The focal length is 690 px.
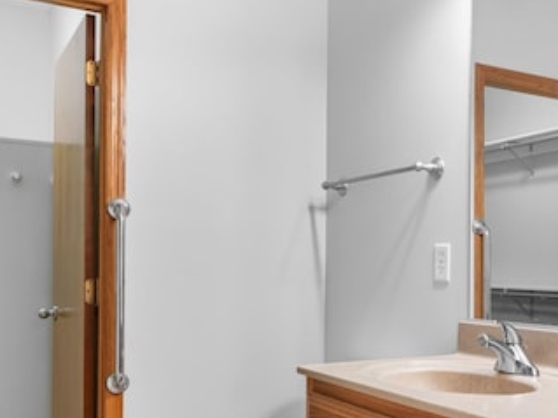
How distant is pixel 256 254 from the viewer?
8.48ft

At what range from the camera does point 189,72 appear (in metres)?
2.51

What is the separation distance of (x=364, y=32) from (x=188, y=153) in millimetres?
759

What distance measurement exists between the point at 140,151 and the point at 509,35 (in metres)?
1.26

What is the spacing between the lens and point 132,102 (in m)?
2.42

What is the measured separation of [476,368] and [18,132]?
3.43 metres

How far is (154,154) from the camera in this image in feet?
8.02

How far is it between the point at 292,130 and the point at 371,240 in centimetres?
56

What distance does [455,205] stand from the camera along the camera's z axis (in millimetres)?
2003

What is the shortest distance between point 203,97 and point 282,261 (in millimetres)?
664

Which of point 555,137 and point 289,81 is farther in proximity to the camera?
point 289,81

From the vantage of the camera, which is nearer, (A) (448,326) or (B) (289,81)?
(A) (448,326)

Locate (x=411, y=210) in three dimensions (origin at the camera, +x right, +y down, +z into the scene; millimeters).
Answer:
(427, 6, 2183)

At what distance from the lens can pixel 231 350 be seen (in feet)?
8.28

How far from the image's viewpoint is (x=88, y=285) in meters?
2.43

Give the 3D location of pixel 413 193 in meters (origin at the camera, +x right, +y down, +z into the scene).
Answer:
(0.43, -0.05, 2.18)

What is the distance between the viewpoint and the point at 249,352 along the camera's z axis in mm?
2553

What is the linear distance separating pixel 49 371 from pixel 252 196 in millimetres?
1323

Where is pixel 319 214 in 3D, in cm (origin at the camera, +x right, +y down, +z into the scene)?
(16, 2, 270)

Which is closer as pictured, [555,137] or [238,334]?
[555,137]

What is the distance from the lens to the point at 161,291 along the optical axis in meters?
2.43
